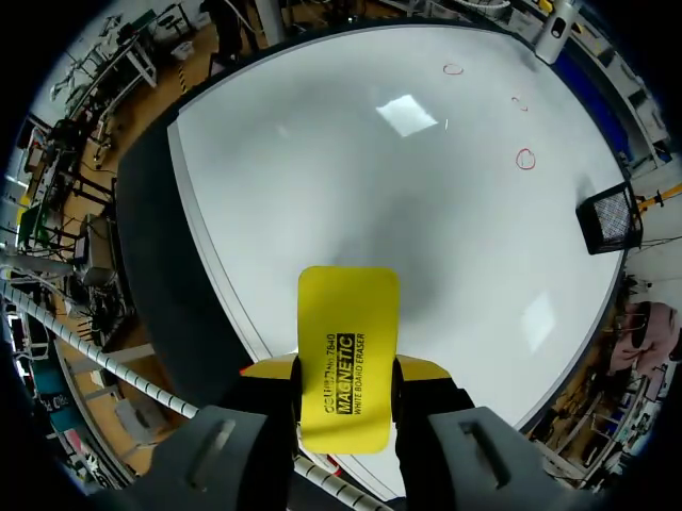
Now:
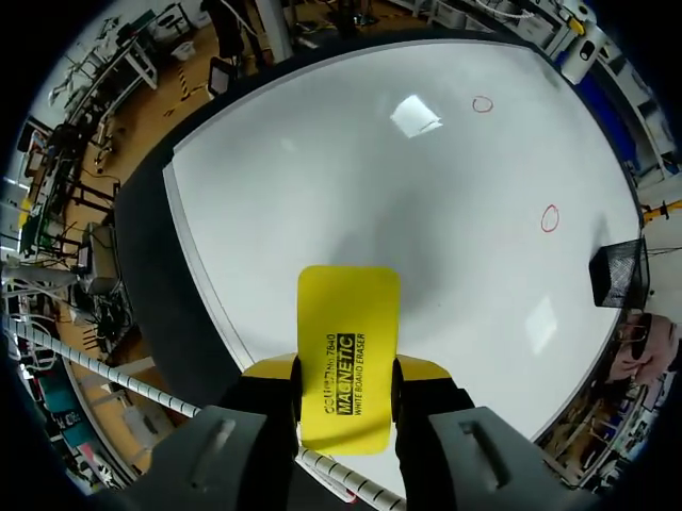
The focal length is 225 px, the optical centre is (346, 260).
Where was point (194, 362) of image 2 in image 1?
[171, 290]
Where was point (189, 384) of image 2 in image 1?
[163, 318]
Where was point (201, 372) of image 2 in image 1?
[177, 299]
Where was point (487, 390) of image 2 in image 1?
[482, 321]
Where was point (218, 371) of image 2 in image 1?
[193, 295]
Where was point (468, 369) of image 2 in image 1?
[456, 291]
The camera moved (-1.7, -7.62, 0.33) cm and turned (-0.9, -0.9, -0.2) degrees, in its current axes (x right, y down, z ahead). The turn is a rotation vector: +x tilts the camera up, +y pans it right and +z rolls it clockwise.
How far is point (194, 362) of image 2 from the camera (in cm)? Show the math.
In image 1: (171, 290)
Lens distortion: too large to triangulate
Estimated depth ≈ 17.0 cm
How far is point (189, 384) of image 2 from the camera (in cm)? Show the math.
In image 1: (163, 318)
Lens distortion: too large to triangulate
Estimated depth ≈ 16.8 cm
